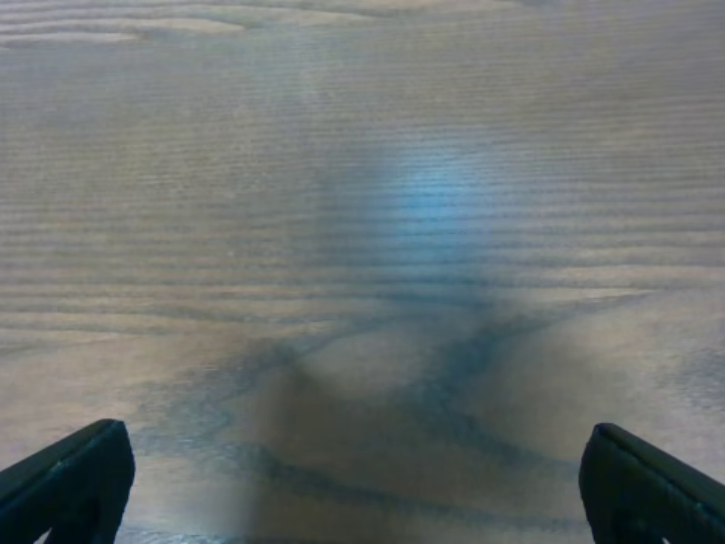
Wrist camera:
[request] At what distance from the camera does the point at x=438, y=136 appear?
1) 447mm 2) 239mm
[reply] 2
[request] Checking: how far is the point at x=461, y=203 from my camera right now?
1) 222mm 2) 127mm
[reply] 1
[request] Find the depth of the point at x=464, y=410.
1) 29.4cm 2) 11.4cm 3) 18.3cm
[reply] 3
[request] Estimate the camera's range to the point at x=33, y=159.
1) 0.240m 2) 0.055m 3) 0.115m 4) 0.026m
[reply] 1
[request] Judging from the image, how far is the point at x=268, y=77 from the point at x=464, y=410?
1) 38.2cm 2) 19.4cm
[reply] 2
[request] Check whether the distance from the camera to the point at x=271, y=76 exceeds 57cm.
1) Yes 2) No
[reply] 2
